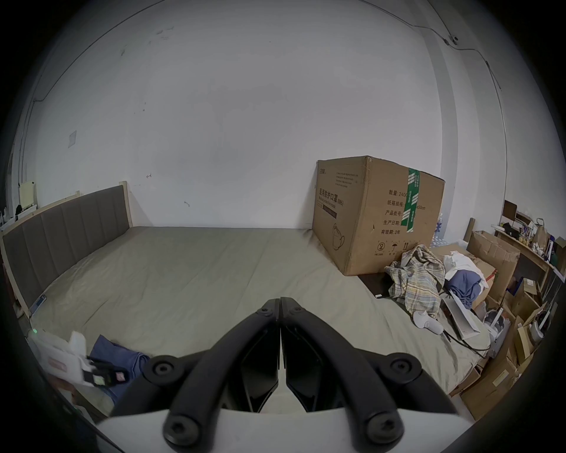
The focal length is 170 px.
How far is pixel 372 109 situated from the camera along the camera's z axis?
0.953m

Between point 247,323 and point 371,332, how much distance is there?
0.490 meters

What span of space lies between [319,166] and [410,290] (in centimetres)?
88.7

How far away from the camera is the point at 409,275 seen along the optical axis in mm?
487

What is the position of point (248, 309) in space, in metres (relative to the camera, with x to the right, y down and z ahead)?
(-0.108, 0.253, 0.469)

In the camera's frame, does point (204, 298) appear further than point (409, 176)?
No

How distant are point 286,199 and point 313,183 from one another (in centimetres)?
22.0

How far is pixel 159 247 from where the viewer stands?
2.508 feet

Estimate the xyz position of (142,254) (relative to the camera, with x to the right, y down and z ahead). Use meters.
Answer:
(-0.742, 0.145, 0.671)

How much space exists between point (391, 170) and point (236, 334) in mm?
695

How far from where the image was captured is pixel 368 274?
67.9 centimetres

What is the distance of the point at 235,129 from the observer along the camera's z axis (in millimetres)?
946

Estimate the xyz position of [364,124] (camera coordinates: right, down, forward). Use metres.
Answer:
(0.602, -0.754, 0.997)

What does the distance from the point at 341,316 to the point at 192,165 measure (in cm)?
119.2

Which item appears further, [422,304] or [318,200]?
[318,200]

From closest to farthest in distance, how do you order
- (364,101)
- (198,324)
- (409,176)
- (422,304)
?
(198,324)
(422,304)
(409,176)
(364,101)

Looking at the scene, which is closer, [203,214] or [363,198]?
[363,198]

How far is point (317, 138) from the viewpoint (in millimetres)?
1017

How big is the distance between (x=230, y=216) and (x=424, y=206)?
1.169 meters

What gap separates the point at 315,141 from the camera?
3.358ft

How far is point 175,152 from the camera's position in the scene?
0.940m

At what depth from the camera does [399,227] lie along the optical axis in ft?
2.024

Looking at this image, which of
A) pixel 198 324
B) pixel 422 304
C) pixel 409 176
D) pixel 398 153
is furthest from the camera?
pixel 398 153
